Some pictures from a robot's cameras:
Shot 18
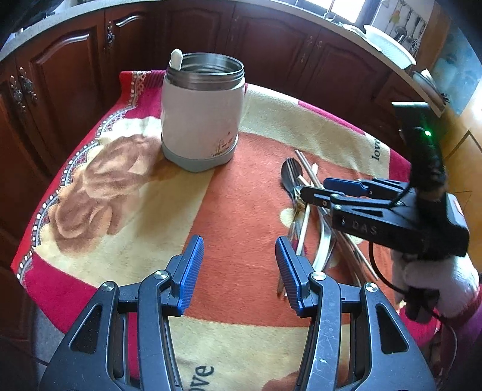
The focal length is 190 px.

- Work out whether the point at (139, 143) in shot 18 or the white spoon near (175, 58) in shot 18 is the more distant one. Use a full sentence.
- When the point at (139, 143) in shot 18 and the white spoon near (175, 58) in shot 18 are compared by camera distance, the farther is the point at (139, 143) in shot 18.
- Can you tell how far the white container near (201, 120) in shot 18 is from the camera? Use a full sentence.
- The white container near (201, 120) in shot 18 appears at a camera distance of 6.8 inches.
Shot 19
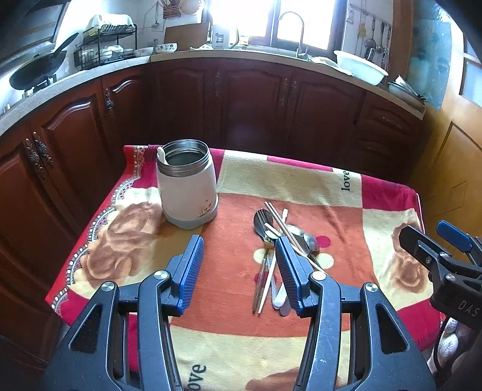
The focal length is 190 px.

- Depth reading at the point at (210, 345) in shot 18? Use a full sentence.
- The estimated depth of the point at (210, 345) in shot 18 from the camera is 5.3 inches.
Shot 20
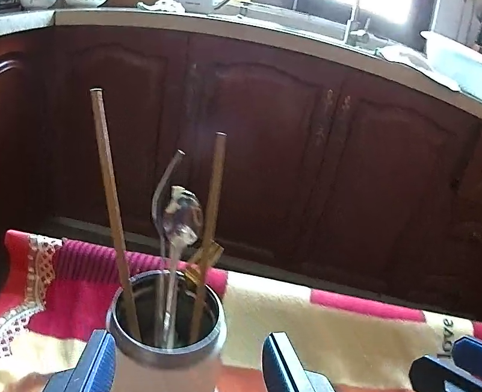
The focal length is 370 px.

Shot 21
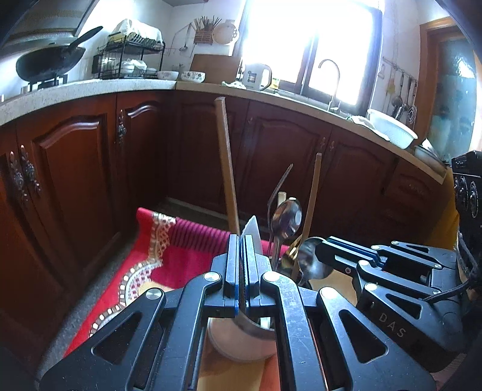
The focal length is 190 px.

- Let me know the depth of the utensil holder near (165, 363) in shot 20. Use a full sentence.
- Relative to the camera, the utensil holder near (165, 363) in shot 20 sits at a depth of 8.7 inches.
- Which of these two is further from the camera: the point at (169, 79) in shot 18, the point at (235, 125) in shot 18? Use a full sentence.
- Between the point at (169, 79) in shot 18 and the point at (235, 125) in shot 18, the greater distance from the camera belongs to the point at (235, 125) in shot 18.
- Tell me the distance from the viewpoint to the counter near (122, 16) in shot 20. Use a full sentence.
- Seen from the camera, the counter near (122, 16) in shot 20 lies at a depth of 34.3 inches.
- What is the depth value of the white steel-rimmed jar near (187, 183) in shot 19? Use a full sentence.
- From where the picture was taken, the white steel-rimmed jar near (187, 183) in shot 19 is about 10.1 inches away.
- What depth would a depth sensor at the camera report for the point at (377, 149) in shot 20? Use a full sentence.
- The point at (377, 149) in shot 20 lies at roughly 38.4 inches from the camera.
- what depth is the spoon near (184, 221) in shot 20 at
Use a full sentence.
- The spoon near (184, 221) in shot 20 appears at a camera distance of 10.8 inches.
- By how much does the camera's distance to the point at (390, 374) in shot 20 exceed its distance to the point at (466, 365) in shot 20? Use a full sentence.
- The additional distance from the camera to the point at (390, 374) in shot 20, beyond the point at (466, 365) in shot 20, is 8.1 inches.
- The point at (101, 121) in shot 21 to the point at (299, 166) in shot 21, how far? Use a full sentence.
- The estimated distance from the point at (299, 166) in shot 21 to the point at (101, 121) in shot 21 is 34.4 inches.
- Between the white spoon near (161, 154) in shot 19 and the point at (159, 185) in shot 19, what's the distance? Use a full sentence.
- As the crow flies, the white spoon near (161, 154) in shot 19 to the point at (159, 185) in shot 19 is 2.0 inches.
